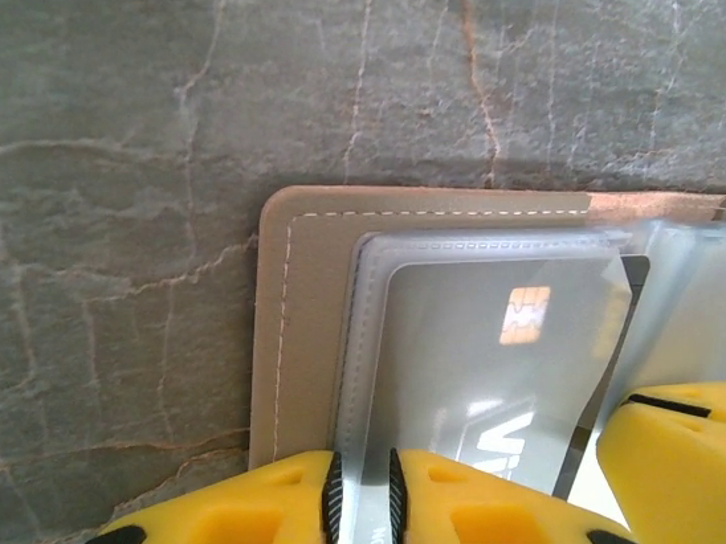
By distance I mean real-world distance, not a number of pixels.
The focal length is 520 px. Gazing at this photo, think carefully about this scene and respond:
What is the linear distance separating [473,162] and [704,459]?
0.228 ft

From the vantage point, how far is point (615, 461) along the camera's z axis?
0.113m

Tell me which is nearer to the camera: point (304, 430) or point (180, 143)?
point (180, 143)

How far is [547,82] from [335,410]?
0.066 m

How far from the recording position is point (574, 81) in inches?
3.48

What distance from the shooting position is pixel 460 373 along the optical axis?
0.315ft

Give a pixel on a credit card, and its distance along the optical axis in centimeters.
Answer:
[510, 359], 10.0 centimeters

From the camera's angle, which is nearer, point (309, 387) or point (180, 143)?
point (180, 143)

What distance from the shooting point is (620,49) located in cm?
9.0

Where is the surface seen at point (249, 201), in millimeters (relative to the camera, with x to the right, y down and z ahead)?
(-16, -10, 73)

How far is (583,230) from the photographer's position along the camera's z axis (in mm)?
99

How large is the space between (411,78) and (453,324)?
4.1 cm

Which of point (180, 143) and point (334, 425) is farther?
point (334, 425)

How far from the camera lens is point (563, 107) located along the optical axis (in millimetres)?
90

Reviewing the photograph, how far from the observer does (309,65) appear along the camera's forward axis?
0.226 ft

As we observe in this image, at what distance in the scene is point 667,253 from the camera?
112 mm

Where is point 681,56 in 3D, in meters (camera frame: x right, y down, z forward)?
(0.059, -0.040, 0.097)

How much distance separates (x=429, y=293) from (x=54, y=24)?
6.2 cm
